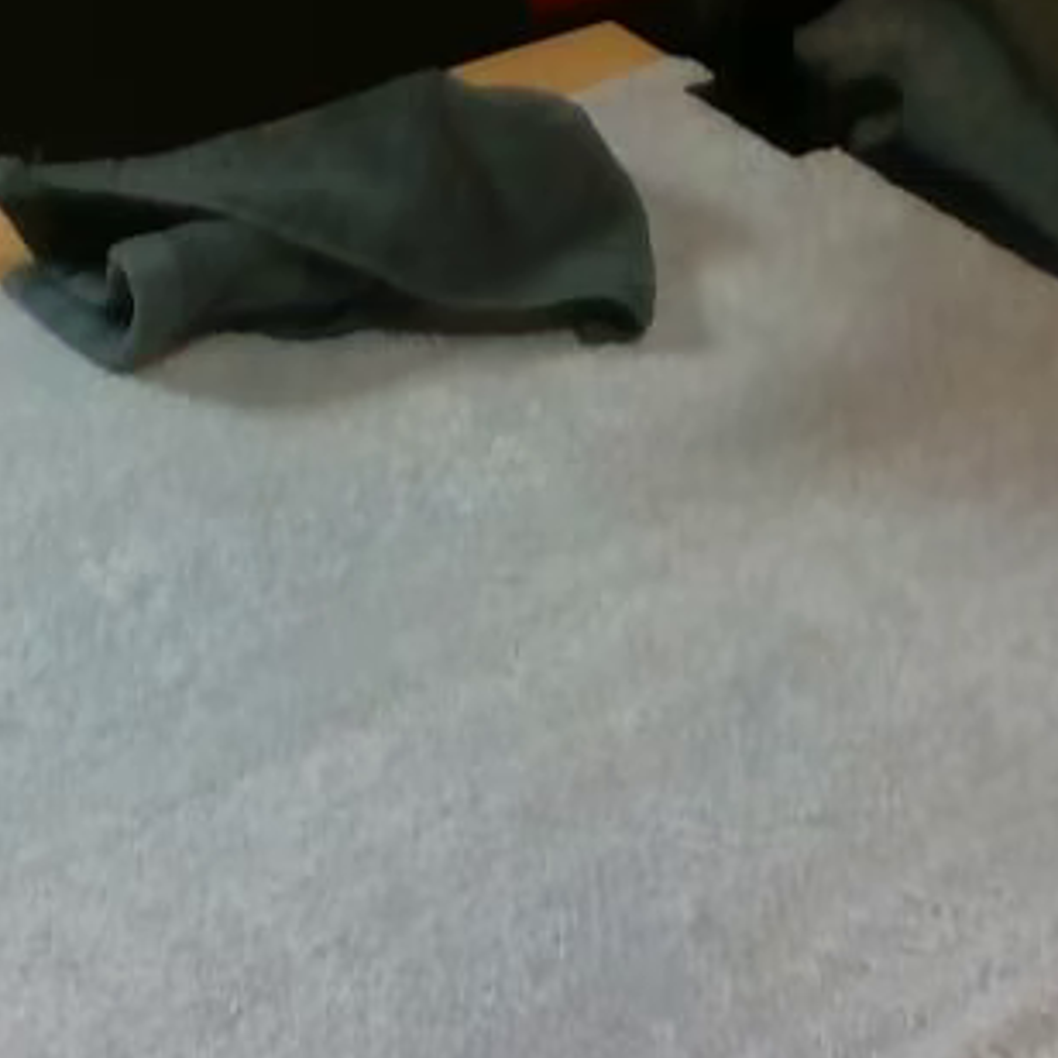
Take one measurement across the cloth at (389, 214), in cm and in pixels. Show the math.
Real size ≈ 19.2 cm
Edge pixels: (25, 237), (636, 199)
Size in the image = sqrt((636 - 25)^2 + (237 - 199)^2) = 612 px
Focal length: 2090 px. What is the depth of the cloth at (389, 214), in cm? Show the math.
Depth = focal length * real size / size in the image = 2090 * 19.2 / 612 = 65.6 cm
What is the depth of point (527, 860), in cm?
49.8
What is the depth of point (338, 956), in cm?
47.4
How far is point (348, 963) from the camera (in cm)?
47.2
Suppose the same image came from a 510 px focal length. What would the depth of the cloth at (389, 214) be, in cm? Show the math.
Depth = focal length * real size / size in the image = 510 * 19.2 / 612 = 16.0 cm
